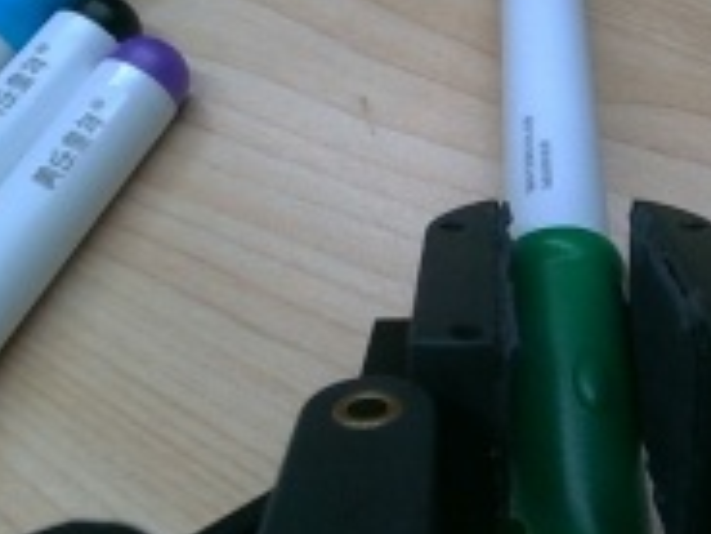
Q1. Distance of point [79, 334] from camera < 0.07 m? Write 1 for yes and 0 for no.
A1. 0

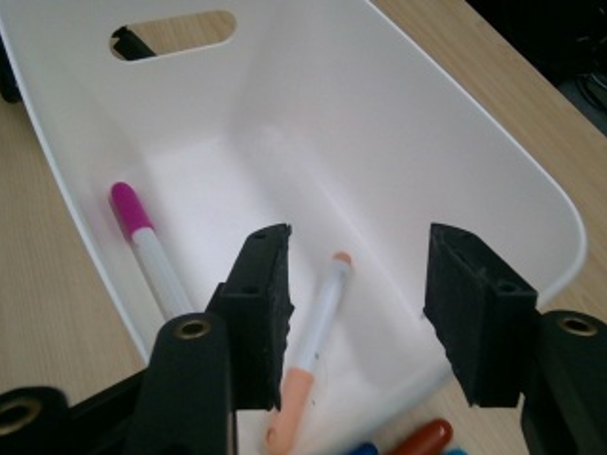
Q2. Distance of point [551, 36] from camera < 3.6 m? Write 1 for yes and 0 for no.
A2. 1

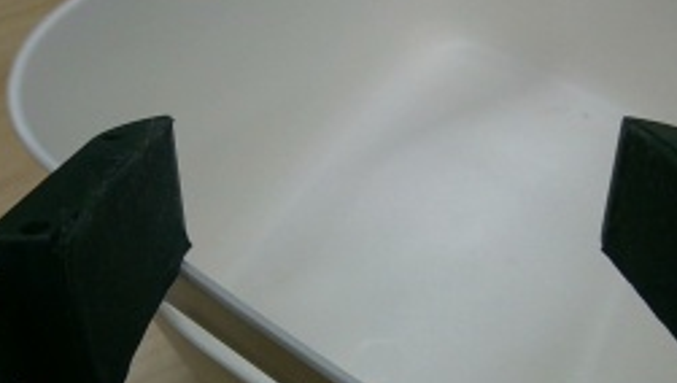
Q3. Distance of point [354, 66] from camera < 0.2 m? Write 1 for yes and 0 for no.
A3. 0

